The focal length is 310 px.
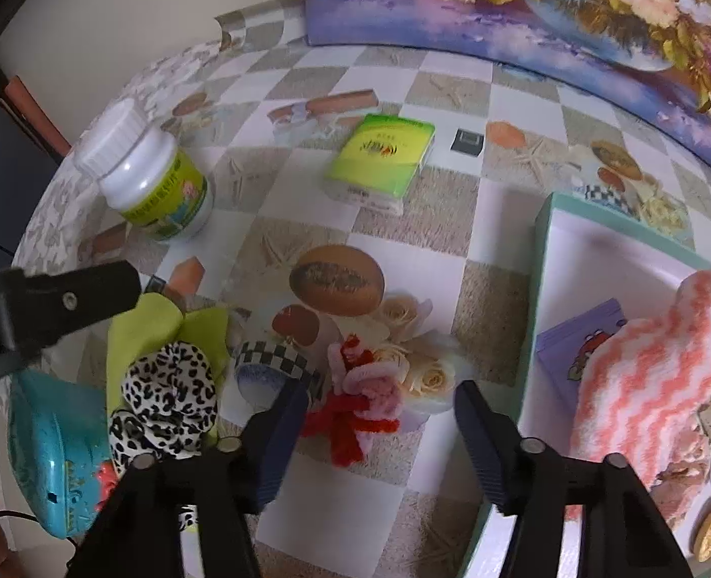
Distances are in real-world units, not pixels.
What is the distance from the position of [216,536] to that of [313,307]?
13.1cm

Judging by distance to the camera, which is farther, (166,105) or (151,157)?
(166,105)

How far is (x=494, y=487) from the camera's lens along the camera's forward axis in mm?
65

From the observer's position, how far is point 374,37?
255mm

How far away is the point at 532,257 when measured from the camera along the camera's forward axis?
6.17 inches

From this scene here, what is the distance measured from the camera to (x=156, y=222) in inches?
6.55

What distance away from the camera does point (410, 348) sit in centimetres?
15.2

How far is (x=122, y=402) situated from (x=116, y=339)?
0.035m

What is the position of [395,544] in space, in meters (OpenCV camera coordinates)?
(0.018, 0.129, 0.116)

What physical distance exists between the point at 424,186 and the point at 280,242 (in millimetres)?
96

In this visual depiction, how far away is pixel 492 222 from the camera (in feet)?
0.552

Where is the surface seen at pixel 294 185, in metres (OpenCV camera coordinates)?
(-0.042, -0.070, 0.200)

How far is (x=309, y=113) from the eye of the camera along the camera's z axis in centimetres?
22.9

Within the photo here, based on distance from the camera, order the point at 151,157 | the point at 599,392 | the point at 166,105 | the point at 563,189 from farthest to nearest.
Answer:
the point at 166,105 → the point at 563,189 → the point at 151,157 → the point at 599,392

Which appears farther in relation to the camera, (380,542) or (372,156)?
(372,156)

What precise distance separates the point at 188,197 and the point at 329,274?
109mm

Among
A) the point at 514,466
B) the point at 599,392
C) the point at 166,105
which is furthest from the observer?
the point at 166,105

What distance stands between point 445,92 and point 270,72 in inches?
7.61

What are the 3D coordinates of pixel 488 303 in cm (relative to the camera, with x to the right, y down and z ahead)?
(7.0, 0.7, 15.3)

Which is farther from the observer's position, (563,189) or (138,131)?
(563,189)

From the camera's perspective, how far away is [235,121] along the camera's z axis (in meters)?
0.245

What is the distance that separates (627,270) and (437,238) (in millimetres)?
129

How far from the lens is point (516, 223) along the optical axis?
166 mm
